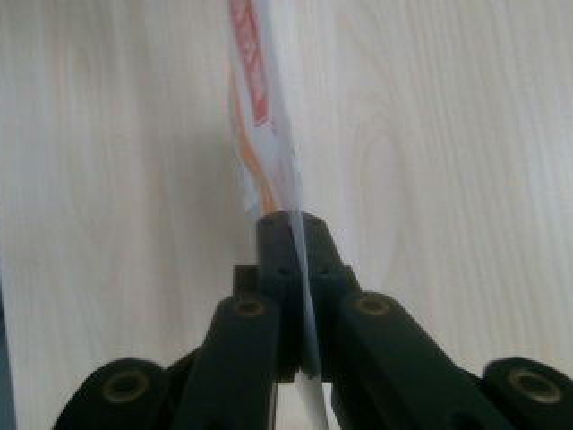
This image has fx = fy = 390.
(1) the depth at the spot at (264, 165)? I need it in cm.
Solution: It's about 14cm away.
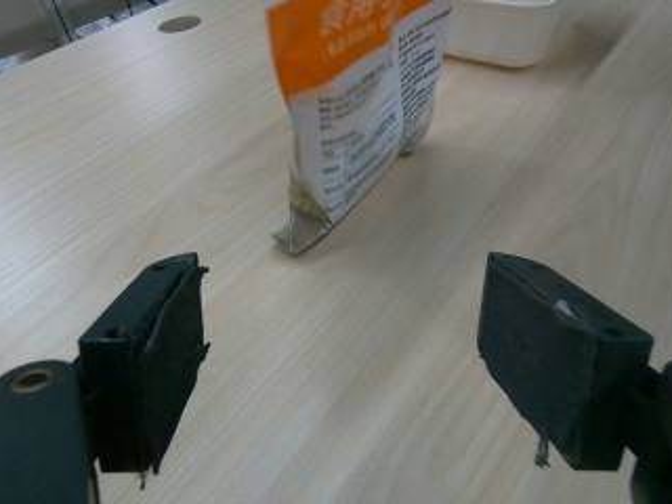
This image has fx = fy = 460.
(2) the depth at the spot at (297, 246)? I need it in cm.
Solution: It's about 24cm away.
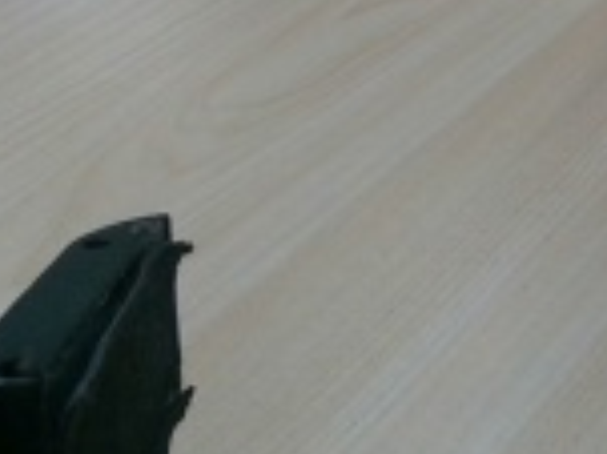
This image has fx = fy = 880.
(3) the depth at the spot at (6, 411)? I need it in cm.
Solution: It's about 7cm away.
